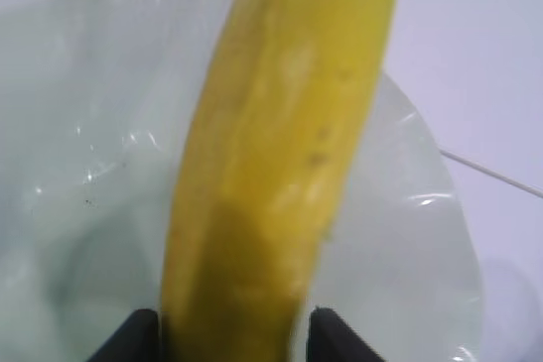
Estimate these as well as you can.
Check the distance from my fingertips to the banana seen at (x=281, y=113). 6 centimetres.
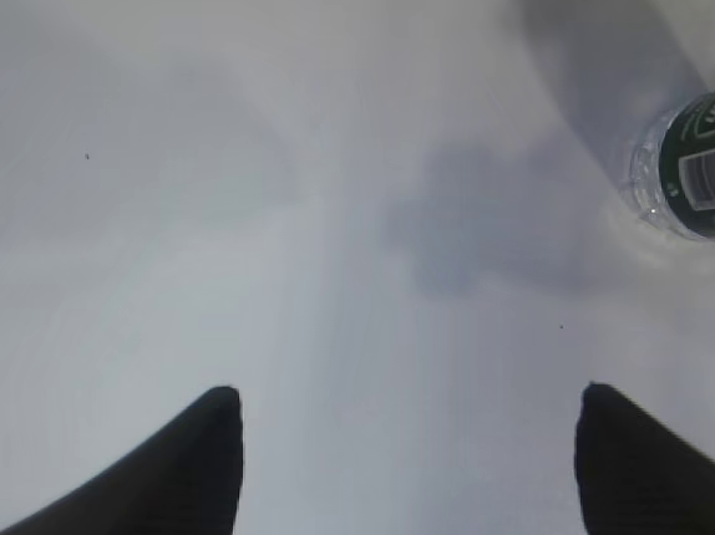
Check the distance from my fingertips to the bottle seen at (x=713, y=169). 15 centimetres.
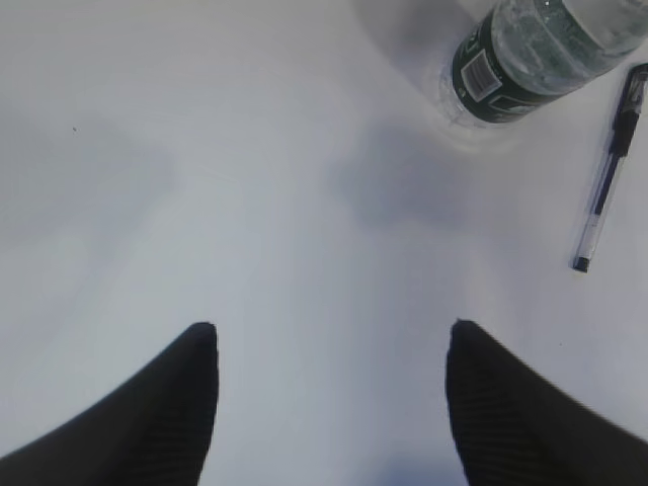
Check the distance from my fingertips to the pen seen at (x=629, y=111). 31 centimetres.
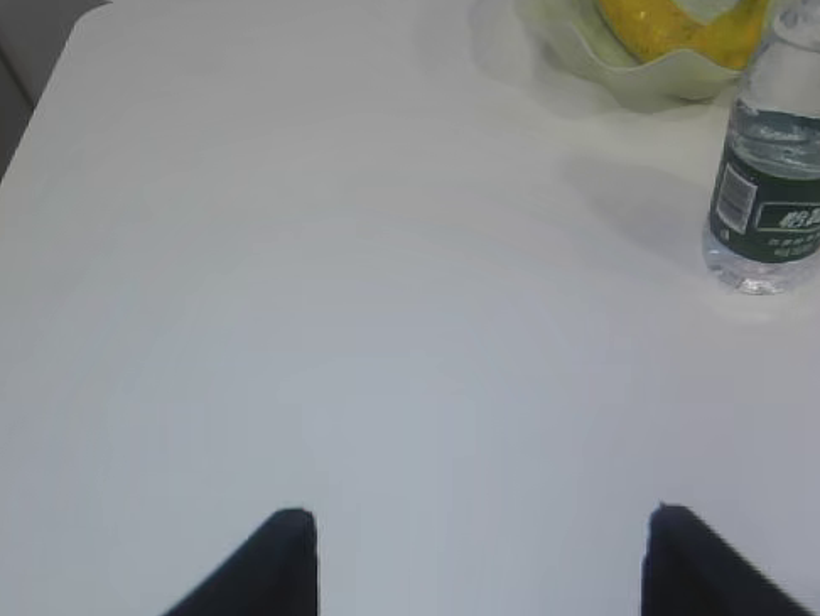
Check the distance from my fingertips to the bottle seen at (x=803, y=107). 30 centimetres.
